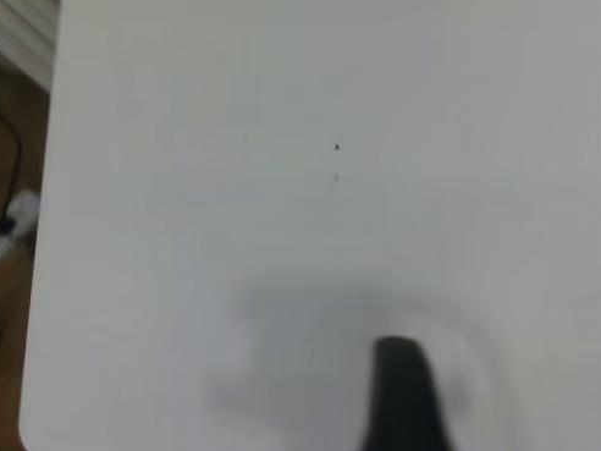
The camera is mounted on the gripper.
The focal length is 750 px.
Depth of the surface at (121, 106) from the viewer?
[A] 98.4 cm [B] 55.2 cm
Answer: [B]
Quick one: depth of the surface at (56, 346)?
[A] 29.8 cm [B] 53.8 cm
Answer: [B]
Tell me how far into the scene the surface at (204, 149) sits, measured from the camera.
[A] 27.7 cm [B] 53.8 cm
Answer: [B]
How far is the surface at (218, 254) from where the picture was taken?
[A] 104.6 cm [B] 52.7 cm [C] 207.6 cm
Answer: [B]
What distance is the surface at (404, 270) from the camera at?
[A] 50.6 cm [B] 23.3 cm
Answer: [A]
